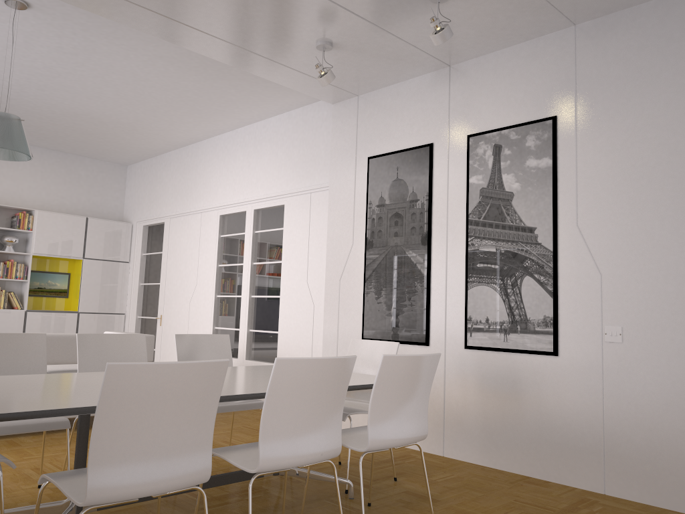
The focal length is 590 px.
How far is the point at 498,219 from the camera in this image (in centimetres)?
469

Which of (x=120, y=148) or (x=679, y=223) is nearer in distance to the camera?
(x=679, y=223)

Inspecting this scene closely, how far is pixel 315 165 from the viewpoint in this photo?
663cm

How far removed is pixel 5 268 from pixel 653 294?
817cm

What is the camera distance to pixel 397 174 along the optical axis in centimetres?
551

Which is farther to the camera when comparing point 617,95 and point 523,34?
point 523,34

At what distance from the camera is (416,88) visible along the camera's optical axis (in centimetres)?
548

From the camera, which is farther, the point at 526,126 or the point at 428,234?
the point at 428,234

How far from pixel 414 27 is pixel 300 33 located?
0.90m

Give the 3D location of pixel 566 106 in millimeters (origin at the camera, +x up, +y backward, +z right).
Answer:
(1024, -4409, 1668)

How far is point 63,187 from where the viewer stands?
936cm

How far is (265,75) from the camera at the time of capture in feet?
18.3

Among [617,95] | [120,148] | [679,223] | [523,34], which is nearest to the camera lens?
[679,223]

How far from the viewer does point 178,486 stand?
2.15 metres

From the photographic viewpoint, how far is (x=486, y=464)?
4549mm

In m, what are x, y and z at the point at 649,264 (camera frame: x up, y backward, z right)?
(-0.13, -3.88, 2.01)

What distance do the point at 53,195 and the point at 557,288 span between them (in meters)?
7.89

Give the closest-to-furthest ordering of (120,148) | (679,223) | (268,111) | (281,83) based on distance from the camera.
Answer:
(679,223) → (281,83) → (268,111) → (120,148)

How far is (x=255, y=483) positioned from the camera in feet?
12.7

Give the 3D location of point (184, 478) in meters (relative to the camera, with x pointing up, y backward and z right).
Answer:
(-0.85, -2.16, -0.57)

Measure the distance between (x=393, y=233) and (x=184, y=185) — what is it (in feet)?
14.1

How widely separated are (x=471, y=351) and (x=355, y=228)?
1.74 meters

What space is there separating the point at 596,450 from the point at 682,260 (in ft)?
4.52
